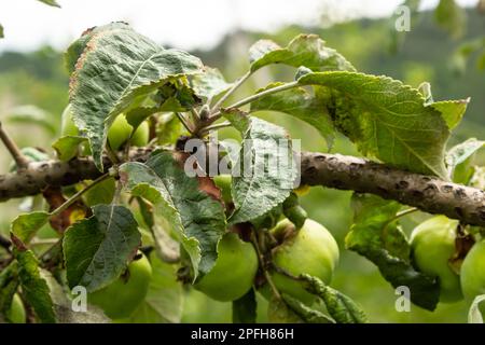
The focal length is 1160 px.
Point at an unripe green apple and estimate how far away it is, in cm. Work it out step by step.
Location: (438, 254)
Edges: (428, 219), (449, 302)
Apparent span = √((449 - 428)² + (302 - 219)²) = 86 px
True span ≈ 4.3 cm
Depth = focal length × true span / apparent span = 1160 × 4.3 / 86 = 58.0 cm
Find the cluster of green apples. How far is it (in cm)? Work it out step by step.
Location: (283, 256)
Edges: (196, 283), (337, 250)
Apparent span = √((337 - 196)² + (283 - 250)²) = 145 px
True span ≈ 7.2 cm
Depth = focal length × true span / apparent span = 1160 × 7.2 / 145 = 57.6 cm
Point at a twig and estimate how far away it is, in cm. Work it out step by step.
Location: (264, 265)
Edges: (251, 232), (278, 299)
Apparent span = √((278 - 251)² + (299 - 232)²) = 72 px
True span ≈ 3.6 cm
Depth = focal length × true span / apparent span = 1160 × 3.6 / 72 = 58.0 cm
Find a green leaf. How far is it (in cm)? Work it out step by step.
Location: (386, 120)
Edges: (308, 73), (446, 174)
Apparent span = √((446 - 308)² + (174 - 73)²) = 171 px
True span ≈ 7.9 cm
Depth = focal length × true span / apparent span = 1160 × 7.9 / 171 = 53.6 cm
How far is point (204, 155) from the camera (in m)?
0.54
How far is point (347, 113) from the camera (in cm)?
54.4
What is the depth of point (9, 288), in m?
0.57
